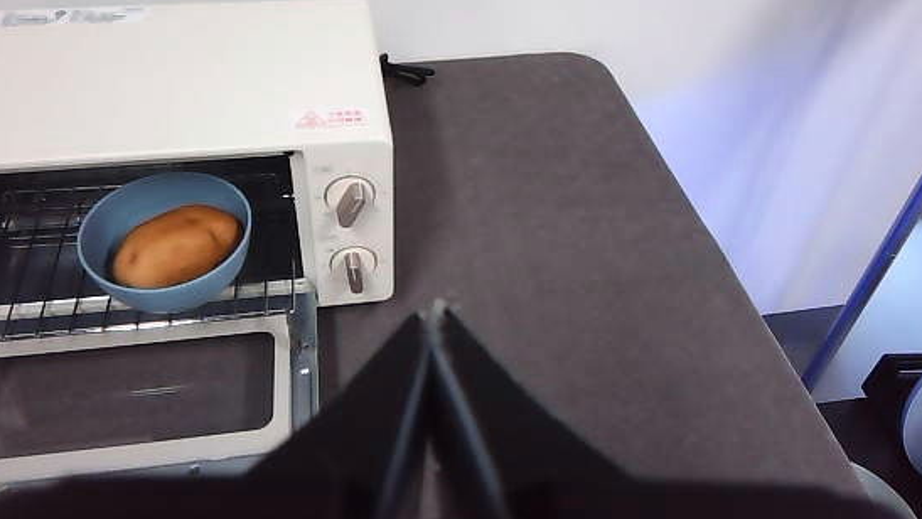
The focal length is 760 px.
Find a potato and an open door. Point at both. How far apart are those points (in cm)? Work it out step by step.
Potato: pixel (179, 245), depth ≈ 55.9 cm
Open door: pixel (105, 396), depth ≈ 59.6 cm
Gap across the image ≈ 14.0 cm
Depth gap = 59.6 - 55.9 = 3.7 cm
Total distance = √(gap across the image² + depth gap²) = √(14.0² + 3.7²) = 14.5 cm
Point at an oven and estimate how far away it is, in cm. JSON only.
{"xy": [139, 85], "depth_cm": 56.3}
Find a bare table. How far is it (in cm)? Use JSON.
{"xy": [558, 255], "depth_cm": 73.7}
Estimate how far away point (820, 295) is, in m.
1.61
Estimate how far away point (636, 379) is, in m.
0.64
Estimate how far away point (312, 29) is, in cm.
63.6
